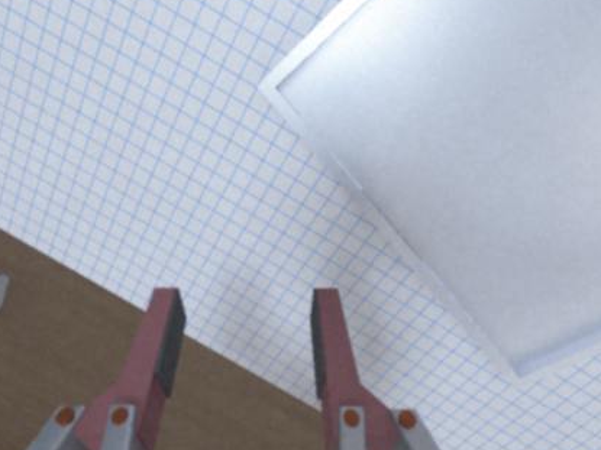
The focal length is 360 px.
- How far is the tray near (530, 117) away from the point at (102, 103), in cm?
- Best guess: 23.4 cm.
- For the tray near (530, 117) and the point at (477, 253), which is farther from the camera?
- The more distant is the point at (477, 253).
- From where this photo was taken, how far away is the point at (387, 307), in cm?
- It's roughly 24.0 cm from the lens.
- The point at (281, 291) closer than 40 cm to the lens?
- Yes
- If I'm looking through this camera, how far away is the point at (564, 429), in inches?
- Maybe 10.4 in.
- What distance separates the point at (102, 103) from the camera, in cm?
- It's about 20.2 cm away.
